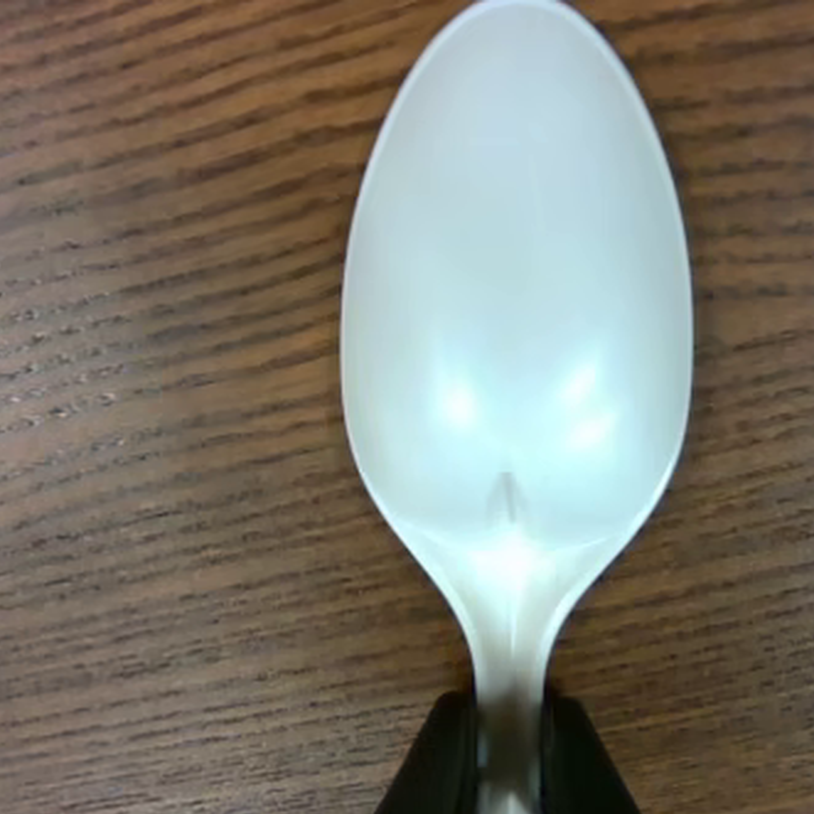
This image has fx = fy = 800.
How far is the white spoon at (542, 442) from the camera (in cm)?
8.6
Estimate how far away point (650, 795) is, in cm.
9.9
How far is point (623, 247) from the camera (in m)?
0.080
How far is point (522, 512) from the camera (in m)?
0.087
